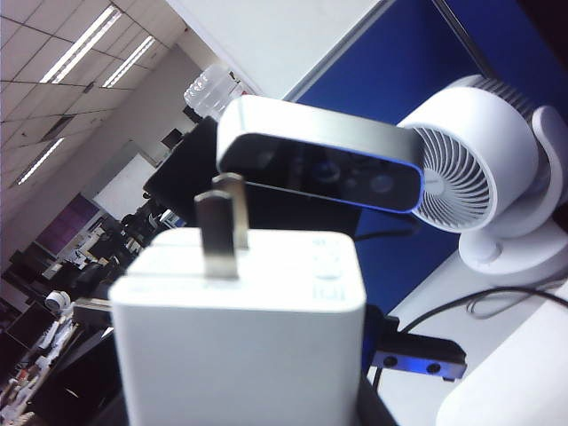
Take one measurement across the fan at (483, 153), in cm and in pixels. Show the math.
Physical size ≈ 28.4 cm
Edge pixels: (483, 77), (483, 273)
Size in the image = 273 - 77 = 196 px
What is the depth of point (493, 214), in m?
0.517
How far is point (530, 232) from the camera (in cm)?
58.8
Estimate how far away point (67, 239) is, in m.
5.845
